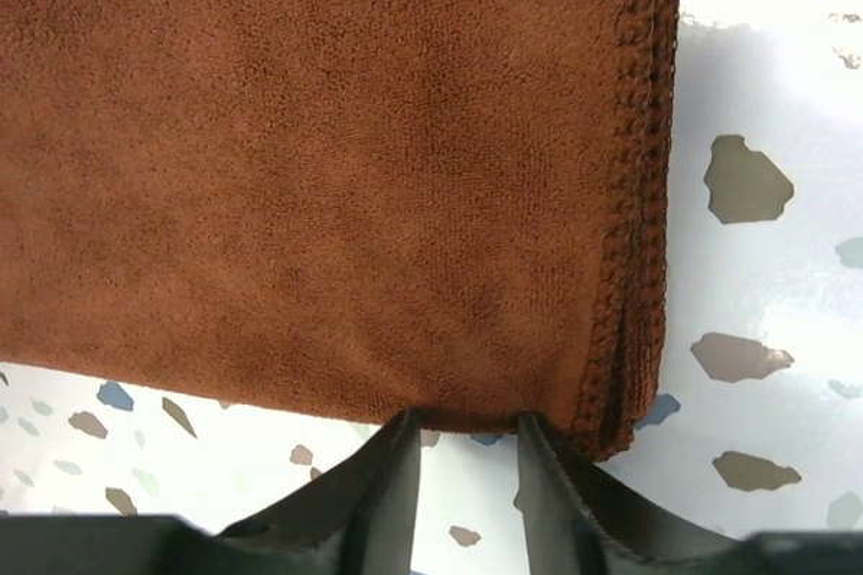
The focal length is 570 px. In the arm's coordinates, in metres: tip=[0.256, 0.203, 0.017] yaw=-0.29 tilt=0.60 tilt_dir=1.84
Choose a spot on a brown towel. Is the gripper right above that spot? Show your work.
Brown towel: pixel (361, 210)
Spot straight below the gripper: (467, 423)
Gap right in the picture ≈ -0.025 m
Gap up in the picture ≈ 0.054 m
Picture right, in the arm's axes = (cos(yaw), sin(yaw)) = (cos(-0.29), sin(-0.29)) = (0.958, -0.286)
Picture up, in the arm's axes = (-sin(yaw), cos(yaw)) = (0.286, 0.958)
Move = gap right × picture right + gap up × picture up = -0.025 × (0.958, -0.286) + 0.054 × (0.286, 0.958) = (-0.009, 0.059) m
Target = tip + move = (0.256, 0.203) + (-0.009, 0.059) = (0.247, 0.262) m
Distance to move = √((-0.009)² + 0.059²) = 0.060 m
Lined up (within 0.02 m)? 0.060 ≥ 0.02, so no
